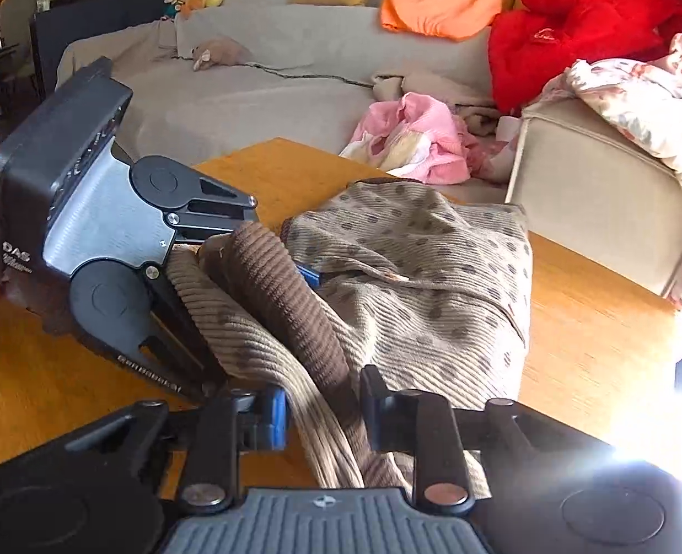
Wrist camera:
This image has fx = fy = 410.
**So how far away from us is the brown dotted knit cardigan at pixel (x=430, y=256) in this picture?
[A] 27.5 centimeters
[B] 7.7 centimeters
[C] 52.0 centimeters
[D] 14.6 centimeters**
[A] 27.5 centimeters

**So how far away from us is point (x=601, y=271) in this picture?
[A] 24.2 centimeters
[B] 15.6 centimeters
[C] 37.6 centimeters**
[C] 37.6 centimeters

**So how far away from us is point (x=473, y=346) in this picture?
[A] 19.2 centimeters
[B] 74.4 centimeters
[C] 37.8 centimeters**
[A] 19.2 centimeters

